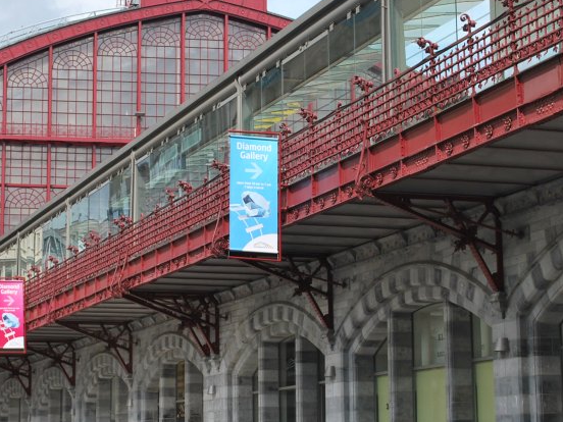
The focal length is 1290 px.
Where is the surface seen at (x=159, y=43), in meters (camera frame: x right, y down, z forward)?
(-6.89, -9.49, 72.89)

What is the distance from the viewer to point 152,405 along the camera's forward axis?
126ft

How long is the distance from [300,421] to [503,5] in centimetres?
1318

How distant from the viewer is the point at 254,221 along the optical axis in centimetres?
2347

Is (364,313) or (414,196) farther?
(364,313)

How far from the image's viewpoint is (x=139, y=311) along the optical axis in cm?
3637

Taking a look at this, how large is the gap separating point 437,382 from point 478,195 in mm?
4795

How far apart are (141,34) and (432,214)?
5213 cm

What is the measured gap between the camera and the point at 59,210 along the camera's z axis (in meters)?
46.2

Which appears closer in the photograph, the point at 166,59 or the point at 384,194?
the point at 384,194

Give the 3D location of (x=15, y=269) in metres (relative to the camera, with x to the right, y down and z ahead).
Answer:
(-10.67, 2.36, 51.66)

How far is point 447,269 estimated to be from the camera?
2275 cm

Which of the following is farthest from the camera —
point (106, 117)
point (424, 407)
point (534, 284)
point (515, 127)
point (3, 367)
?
point (106, 117)

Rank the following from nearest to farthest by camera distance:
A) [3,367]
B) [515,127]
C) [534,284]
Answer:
1. [515,127]
2. [534,284]
3. [3,367]

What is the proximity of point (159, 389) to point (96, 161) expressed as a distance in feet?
119

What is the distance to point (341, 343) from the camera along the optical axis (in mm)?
26757

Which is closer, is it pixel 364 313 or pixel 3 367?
pixel 364 313

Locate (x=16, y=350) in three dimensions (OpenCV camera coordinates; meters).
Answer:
(-8.18, 4.31, 39.77)

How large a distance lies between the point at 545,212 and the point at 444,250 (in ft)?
9.24

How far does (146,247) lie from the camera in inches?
1187

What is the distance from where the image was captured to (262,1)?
75381 mm

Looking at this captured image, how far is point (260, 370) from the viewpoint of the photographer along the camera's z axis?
31.2m

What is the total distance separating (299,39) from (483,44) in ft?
30.2
